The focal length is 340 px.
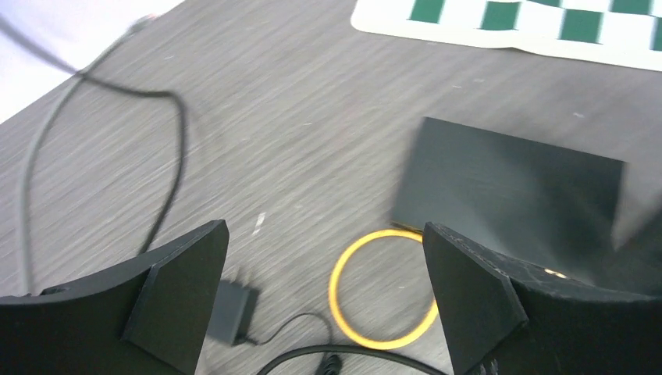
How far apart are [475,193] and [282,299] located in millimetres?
190

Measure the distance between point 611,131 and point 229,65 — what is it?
39.1cm

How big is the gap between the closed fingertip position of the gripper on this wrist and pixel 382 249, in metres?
0.162

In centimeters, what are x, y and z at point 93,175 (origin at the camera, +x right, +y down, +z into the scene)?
(-27.9, -1.5, 39.2)

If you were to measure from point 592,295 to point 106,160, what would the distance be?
0.459 meters

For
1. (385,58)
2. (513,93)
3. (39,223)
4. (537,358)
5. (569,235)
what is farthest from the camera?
(39,223)

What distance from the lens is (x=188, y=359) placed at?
109 millimetres

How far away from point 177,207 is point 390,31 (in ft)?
0.971

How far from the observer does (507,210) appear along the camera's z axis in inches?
10.42

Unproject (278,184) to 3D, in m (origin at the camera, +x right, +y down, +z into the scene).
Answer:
(-0.053, -0.004, 0.339)

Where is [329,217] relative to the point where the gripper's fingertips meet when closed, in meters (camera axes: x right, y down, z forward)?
(0.001, 0.009, 0.169)

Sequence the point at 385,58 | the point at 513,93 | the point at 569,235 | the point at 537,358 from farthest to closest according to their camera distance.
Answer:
the point at 385,58 → the point at 513,93 → the point at 569,235 → the point at 537,358

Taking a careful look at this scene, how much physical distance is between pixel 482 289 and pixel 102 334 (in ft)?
0.303

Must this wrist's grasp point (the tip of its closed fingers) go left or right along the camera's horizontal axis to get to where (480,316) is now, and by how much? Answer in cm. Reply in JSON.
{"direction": "right", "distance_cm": 4.5}

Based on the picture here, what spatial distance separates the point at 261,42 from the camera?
39.8cm

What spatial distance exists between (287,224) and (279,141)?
0.295 ft

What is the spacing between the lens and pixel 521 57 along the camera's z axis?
32.5 cm

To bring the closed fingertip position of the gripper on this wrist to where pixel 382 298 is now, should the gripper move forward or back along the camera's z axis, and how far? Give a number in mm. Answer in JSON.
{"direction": "forward", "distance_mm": 138}

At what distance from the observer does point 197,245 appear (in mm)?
117

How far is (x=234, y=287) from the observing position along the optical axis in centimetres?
29.2

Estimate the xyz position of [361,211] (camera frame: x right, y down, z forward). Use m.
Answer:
(0.029, 0.021, 0.313)

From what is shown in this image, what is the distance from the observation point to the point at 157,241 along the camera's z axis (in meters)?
0.347

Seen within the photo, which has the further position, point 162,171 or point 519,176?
point 162,171

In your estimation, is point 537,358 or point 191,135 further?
point 191,135

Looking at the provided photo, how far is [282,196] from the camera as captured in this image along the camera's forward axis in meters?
0.334

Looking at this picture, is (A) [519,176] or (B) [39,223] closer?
(A) [519,176]

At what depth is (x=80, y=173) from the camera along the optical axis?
39.7cm
